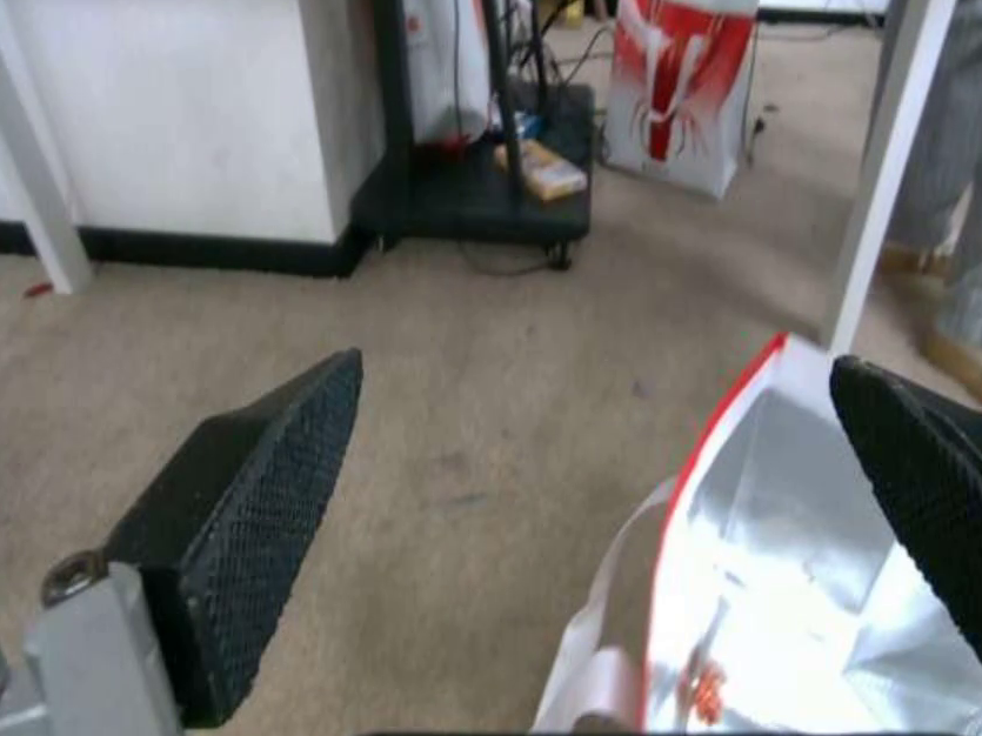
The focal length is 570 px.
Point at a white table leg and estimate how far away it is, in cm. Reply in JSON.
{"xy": [926, 33], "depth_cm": 64.4}
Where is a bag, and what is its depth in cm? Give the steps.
Position in the image: (682, 74)
Opposite edges: (611, 76), (748, 90)
Size in pixels = √((748 − 611)² + (90 − 76)²) = 138 px
True size ≈ 29.1 cm
Depth = focal length × true size / size in pixels = 570 × 29.1 / 138 = 120.2 cm
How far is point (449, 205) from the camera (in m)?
1.000
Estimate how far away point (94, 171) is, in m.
0.915
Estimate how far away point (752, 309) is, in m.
0.943
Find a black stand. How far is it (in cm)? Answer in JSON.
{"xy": [462, 198], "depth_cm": 102.2}
